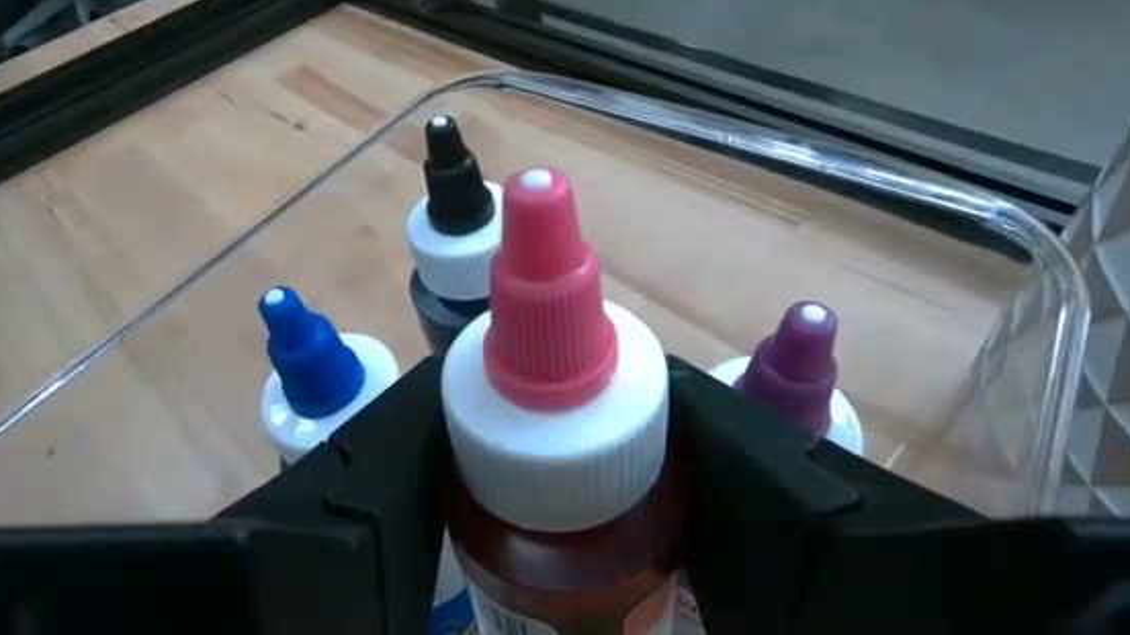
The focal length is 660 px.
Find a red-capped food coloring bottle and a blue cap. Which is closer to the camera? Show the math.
Red-capped food coloring bottle: pixel (561, 484), depth ≈ 7.1 cm
Blue cap: pixel (316, 365), depth ≈ 11.3 cm
Depths: 7.1 < 11.3
Answer: red-capped food coloring bottle
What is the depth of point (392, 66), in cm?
41.0
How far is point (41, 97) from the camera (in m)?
0.43
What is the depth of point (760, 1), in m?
2.12
